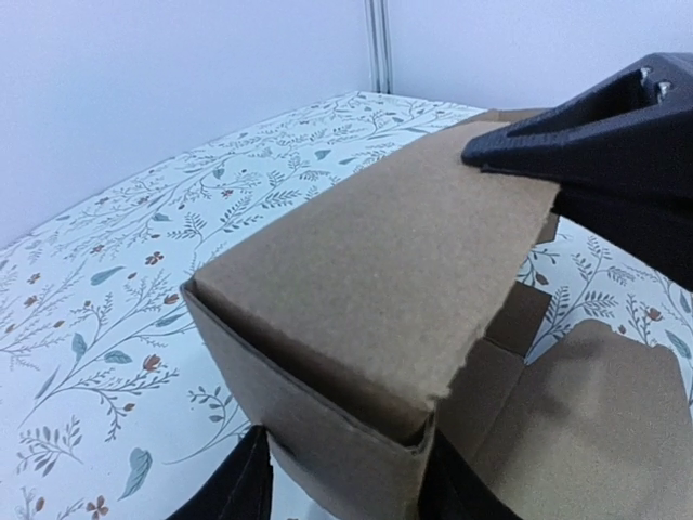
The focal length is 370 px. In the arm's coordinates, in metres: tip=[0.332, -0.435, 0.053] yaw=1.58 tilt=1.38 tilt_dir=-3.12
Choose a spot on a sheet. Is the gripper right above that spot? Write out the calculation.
Sheet: at (121, 416)
Where the gripper would land: (344, 445)
Gap right in the picture ≈ -0.120 m
Gap up in the picture ≈ 0.032 m
Picture right, in the arm's axes = (cos(yaw), sin(yaw)) = (cos(1.58), sin(1.58)) = (-0.009, 1.000)
Picture up, in the arm's axes = (-sin(yaw), cos(yaw)) = (-1.000, -0.009)
Move = gap right × picture right + gap up × picture up = -0.120 × (-0.009, 1.000) + 0.032 × (-1.000, -0.009) = (-0.031, -0.120) m
Goal = tip + move = (0.332, -0.435) + (-0.031, -0.120) = (0.301, -0.555) m
Distance to move = √((-0.031)² + (-0.120)²) = 0.124 m
Lined up (within 0.02 m)? 0.124 ≥ 0.02, so no
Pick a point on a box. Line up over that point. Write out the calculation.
Box: at (369, 322)
Where the gripper would land: (344, 445)
Gap right in the picture ≈ 0.008 m
Gap up in the picture ≈ -0.003 m
Picture right, in the arm's axes = (cos(yaw), sin(yaw)) = (cos(1.58), sin(1.58)) = (-0.009, 1.000)
Picture up, in the arm's axes = (-sin(yaw), cos(yaw)) = (-1.000, -0.009)
Move = gap right × picture right + gap up × picture up = 0.008 × (-0.009, 1.000) + (-0.003) × (-1.000, -0.009) = (0.003, 0.008) m
Goal = tip + move = (0.332, -0.435) + (0.003, 0.008) = (0.335, -0.427) m
Distance to move = √(0.003² + 0.008²) = 0.009 m
Lined up already (within 0.02 m)? 0.009 < 0.02, so yes
